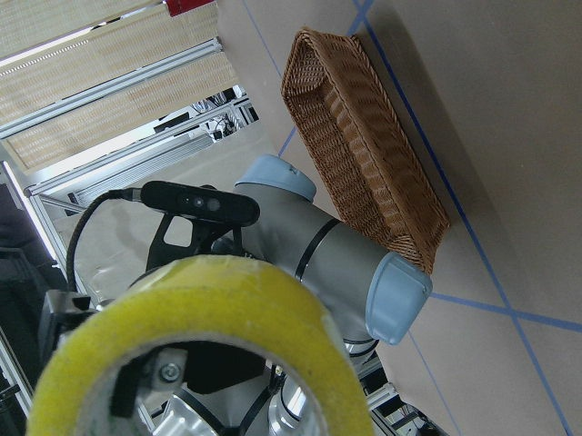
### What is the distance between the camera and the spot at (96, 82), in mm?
1588 millimetres

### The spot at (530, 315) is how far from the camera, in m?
0.479 metres

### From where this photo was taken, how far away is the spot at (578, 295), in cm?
39.3 centimetres

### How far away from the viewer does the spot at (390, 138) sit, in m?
0.518 metres

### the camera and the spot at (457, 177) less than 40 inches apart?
yes

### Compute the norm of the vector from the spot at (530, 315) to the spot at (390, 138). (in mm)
262 millimetres

